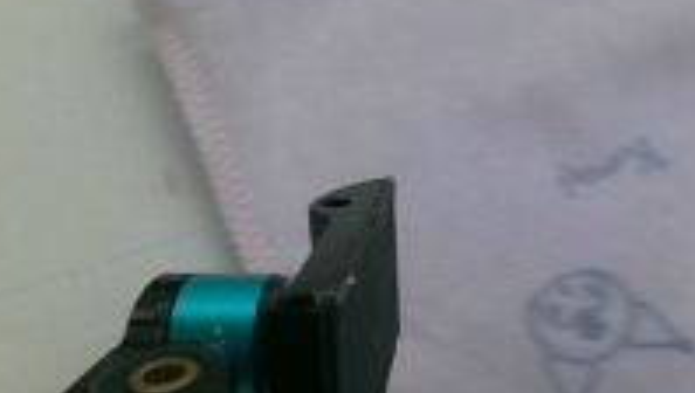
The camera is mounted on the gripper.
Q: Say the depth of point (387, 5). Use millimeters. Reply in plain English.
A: The distance between the lens and point (387, 5) is 181mm.
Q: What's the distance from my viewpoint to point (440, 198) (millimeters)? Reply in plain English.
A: The camera sees point (440, 198) at a depth of 149mm.
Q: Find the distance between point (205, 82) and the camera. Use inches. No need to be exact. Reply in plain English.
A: From the viewpoint of this photo, point (205, 82) is 6in away.
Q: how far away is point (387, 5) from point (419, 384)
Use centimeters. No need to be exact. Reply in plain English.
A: The real-world distance between point (419, 384) and point (387, 5) is approximately 9cm.
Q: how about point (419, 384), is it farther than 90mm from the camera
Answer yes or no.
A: yes
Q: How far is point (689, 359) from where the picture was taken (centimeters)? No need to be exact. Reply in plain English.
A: The range from the camera to point (689, 359) is 13cm.
